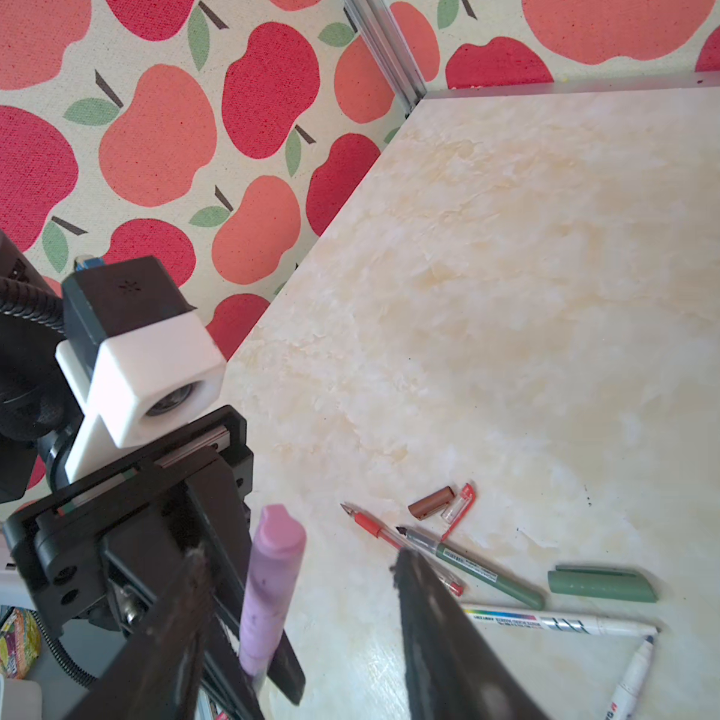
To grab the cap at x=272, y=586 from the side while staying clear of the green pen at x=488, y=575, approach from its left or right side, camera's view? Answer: left
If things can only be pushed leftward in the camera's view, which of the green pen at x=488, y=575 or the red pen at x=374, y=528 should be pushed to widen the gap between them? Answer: the red pen
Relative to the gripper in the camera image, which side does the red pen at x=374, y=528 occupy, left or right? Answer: right
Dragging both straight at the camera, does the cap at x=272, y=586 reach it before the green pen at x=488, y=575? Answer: yes
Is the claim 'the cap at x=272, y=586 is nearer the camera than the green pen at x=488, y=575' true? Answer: yes
